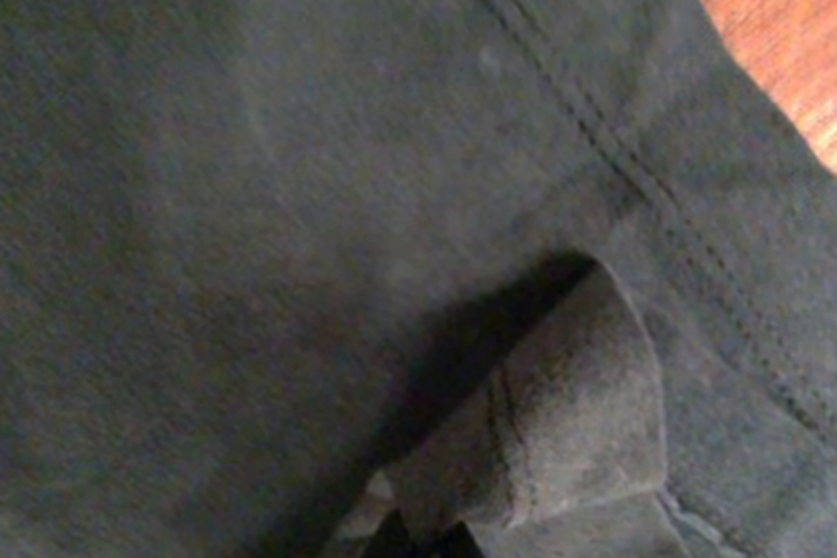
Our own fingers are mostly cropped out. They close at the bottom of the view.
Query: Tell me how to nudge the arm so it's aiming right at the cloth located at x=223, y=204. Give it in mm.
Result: left by 37; up by 42
